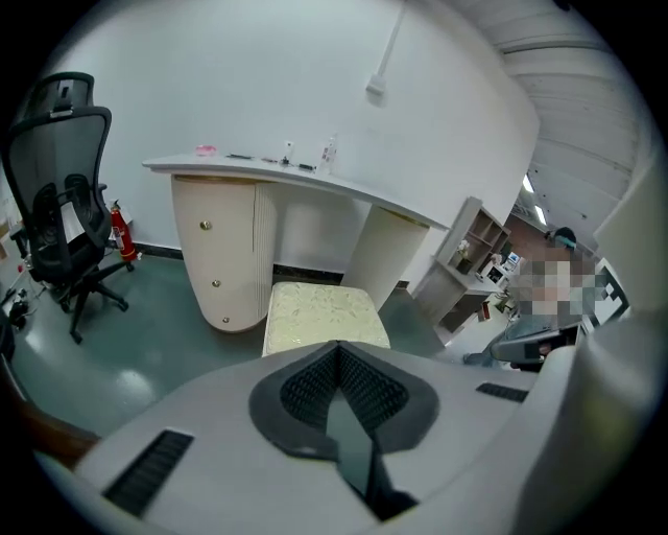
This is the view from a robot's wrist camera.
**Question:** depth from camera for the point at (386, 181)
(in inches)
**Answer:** 32.9

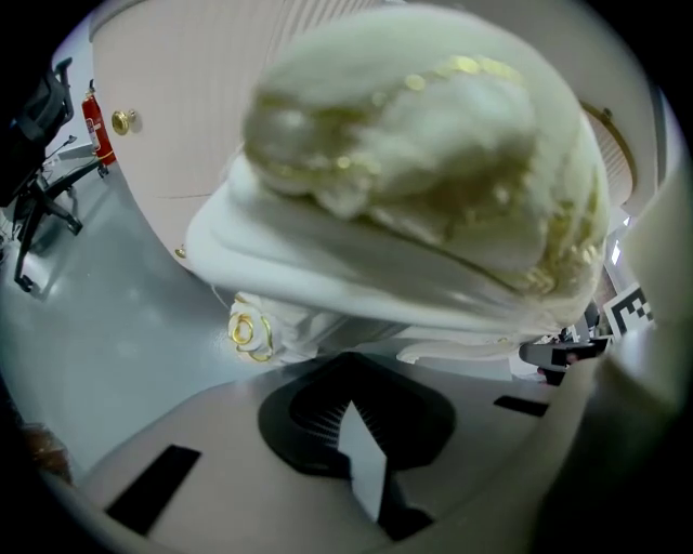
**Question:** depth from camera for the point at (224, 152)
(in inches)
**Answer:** 7.8

